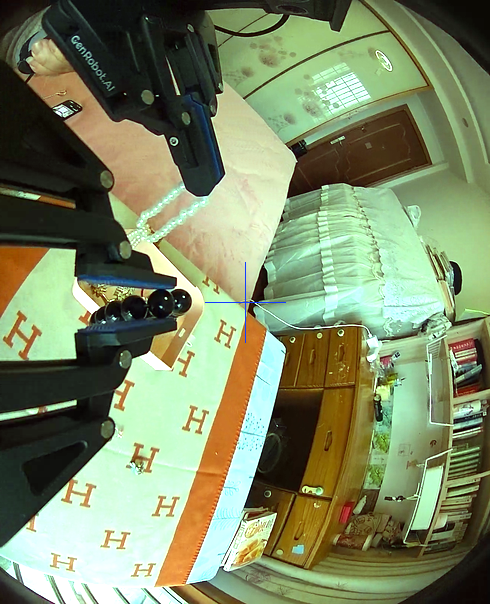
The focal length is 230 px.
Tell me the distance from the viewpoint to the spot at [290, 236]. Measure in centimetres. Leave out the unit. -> 169.4
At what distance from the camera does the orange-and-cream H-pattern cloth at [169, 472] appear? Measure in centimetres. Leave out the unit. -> 28.7
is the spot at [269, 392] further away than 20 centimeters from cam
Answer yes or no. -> yes
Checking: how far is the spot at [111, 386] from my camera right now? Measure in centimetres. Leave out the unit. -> 7.0
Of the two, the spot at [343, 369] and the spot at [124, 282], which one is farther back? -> spot at [343, 369]
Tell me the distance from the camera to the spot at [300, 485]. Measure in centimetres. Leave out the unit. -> 73.5
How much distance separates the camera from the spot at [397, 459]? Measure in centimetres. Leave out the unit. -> 79.3
